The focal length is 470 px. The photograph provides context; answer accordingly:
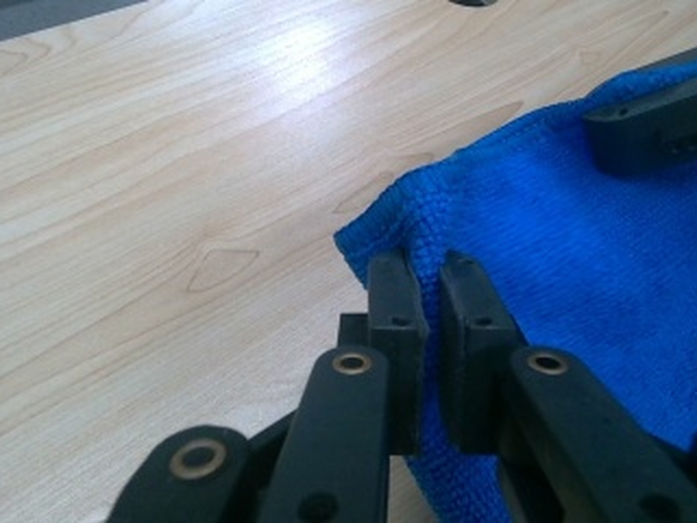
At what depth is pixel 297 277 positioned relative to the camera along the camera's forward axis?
0.624 ft

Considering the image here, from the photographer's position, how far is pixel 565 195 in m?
0.138

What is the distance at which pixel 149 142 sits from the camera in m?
0.223

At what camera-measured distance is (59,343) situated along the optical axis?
0.557ft

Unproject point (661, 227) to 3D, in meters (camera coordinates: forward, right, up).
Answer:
(0.146, 0.100, 0.011)

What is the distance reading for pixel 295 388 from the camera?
16.6 centimetres

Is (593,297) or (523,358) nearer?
(523,358)

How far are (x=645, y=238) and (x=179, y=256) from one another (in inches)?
6.62

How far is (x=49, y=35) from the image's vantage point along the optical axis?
0.259 meters

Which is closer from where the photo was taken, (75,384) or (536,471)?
(536,471)

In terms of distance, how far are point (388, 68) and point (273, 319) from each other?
165mm

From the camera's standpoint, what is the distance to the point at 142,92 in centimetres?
24.1

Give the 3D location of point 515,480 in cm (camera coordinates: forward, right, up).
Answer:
(6.6, 2.4, -3.1)

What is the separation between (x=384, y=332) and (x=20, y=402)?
143mm

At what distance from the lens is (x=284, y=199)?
21.1cm

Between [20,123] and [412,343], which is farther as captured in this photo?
[20,123]
